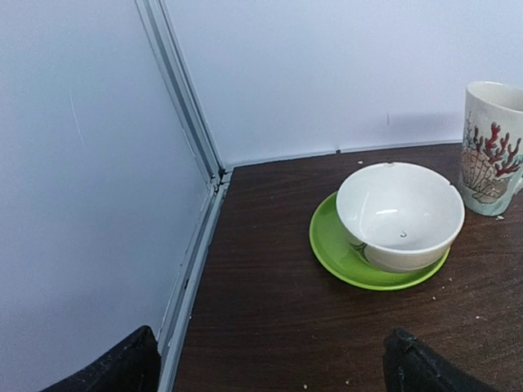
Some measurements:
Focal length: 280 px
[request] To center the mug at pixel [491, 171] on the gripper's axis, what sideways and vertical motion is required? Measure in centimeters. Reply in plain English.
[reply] Go 23.3 cm right and 2.6 cm up.
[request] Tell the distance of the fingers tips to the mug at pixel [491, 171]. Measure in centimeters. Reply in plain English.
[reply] 28.2 cm, roughly.
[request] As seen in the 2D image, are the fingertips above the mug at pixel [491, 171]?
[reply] No.
